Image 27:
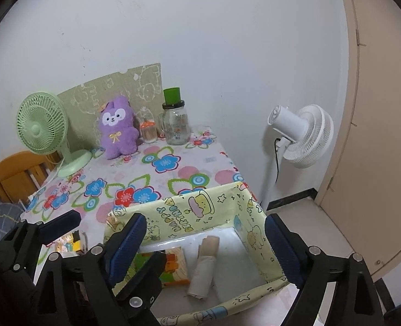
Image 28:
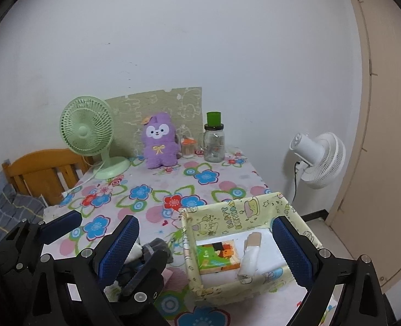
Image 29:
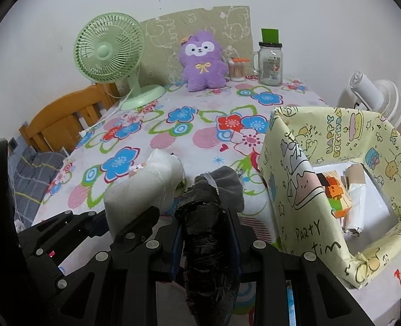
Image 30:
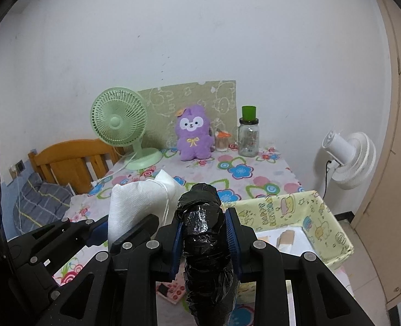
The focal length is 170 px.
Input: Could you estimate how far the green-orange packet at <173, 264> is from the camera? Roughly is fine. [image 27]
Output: Around 19cm.
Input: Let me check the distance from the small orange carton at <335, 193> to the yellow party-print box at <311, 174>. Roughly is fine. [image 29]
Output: 9cm
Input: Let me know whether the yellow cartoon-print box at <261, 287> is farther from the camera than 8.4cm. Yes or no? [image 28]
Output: yes
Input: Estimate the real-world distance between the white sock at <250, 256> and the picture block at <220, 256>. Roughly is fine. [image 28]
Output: Around 5cm, point to point.
